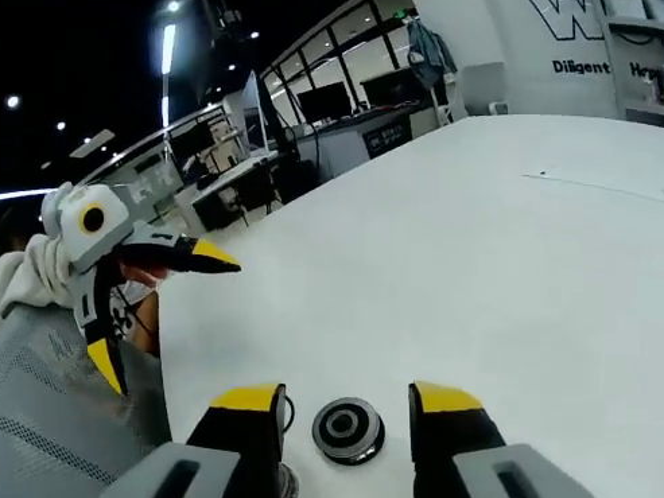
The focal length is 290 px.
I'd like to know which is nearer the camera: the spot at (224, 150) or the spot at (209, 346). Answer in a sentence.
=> That's the spot at (209, 346).
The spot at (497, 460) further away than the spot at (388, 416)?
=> nope
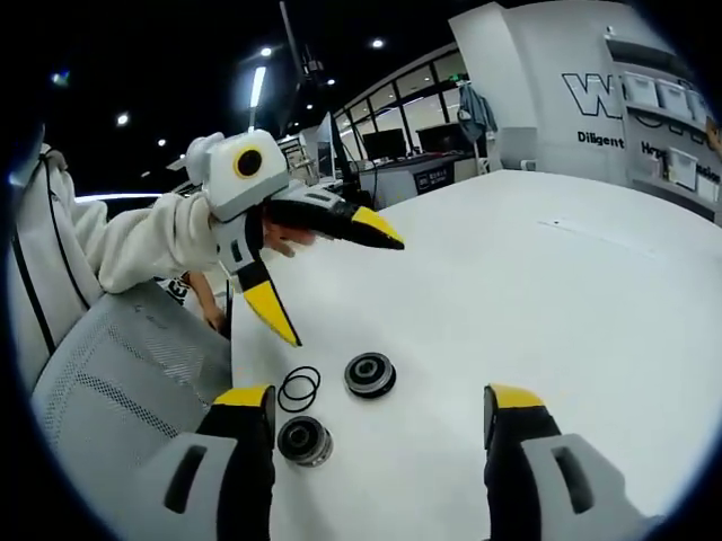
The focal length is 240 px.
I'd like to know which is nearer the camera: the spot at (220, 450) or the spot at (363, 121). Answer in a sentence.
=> That's the spot at (220, 450).
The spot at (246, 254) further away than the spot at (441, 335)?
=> nope
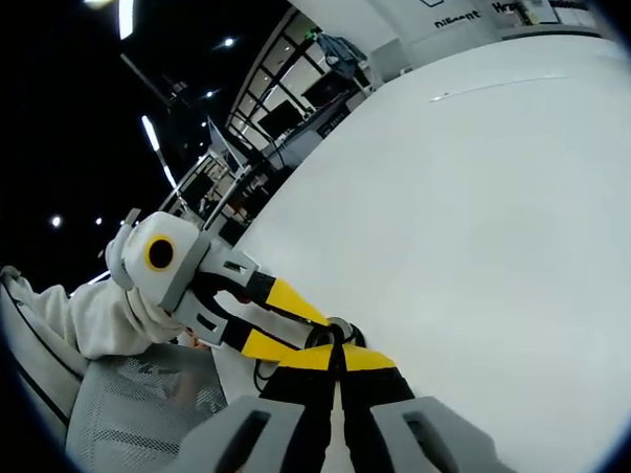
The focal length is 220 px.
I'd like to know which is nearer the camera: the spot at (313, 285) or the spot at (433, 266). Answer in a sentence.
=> That's the spot at (433, 266).
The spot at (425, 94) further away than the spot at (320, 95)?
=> nope
